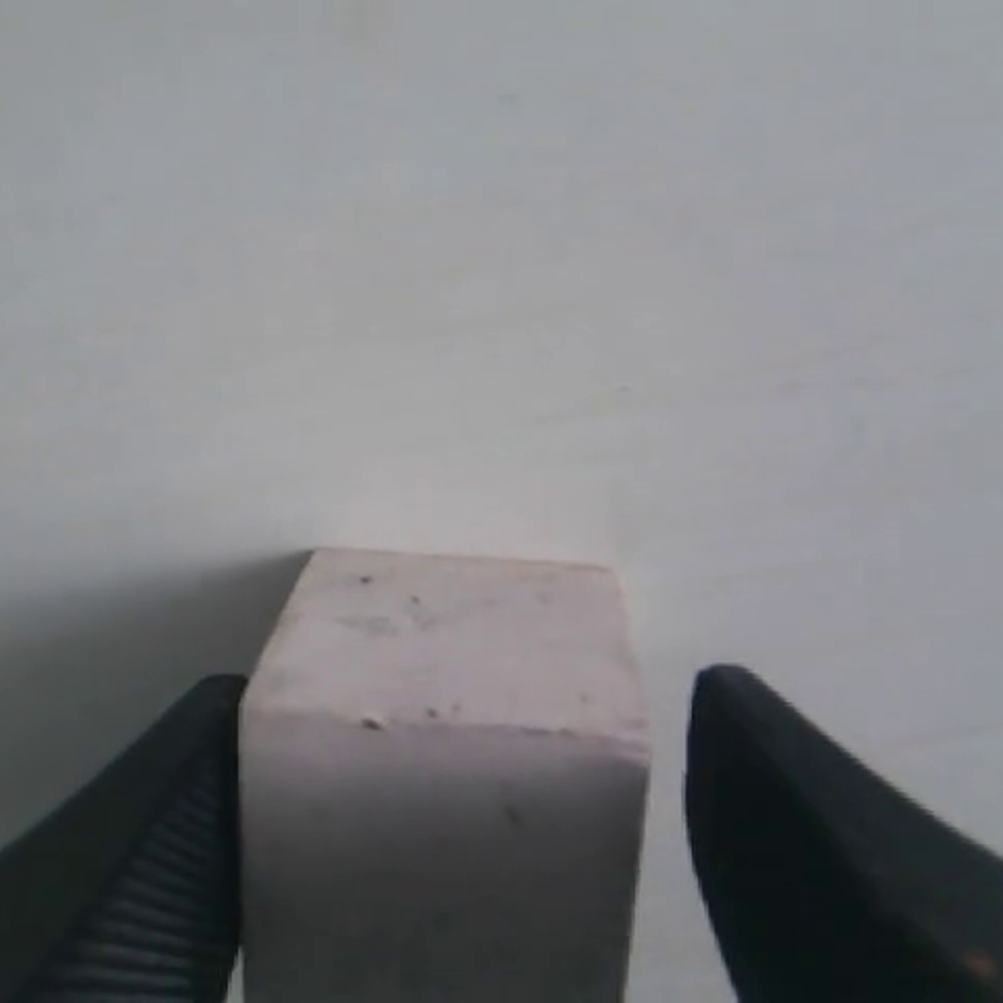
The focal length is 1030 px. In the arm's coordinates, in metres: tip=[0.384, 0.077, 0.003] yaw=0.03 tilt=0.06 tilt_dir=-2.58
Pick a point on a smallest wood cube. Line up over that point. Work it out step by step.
Smallest wood cube: at (448, 755)
Going straight down, the gripper lands at: (475, 749)
Offset right in the image ≈ -0.003 m
Offset up in the image ≈ 0.014 m
Image right, in the arm's axes = (cos(yaw), sin(yaw)) = (cos(0.03), sin(0.03)) = (1.000, 0.030)
Image up, in the arm's axes = (-sin(yaw), cos(yaw)) = (-0.030, 1.000)
Move = offset right × image right + offset up × image up = -0.003 × (1.000, 0.030) + 0.014 × (-0.030, 1.000) = (-0.003, 0.014) m
Target = tip + move = (0.384, 0.077) + (-0.003, 0.014) = (0.381, 0.091) m
Length of the move = √((-0.003)² + 0.014²) = 0.014 m
Already lined up (within 0.02 m)? 0.014 < 0.02, so yes
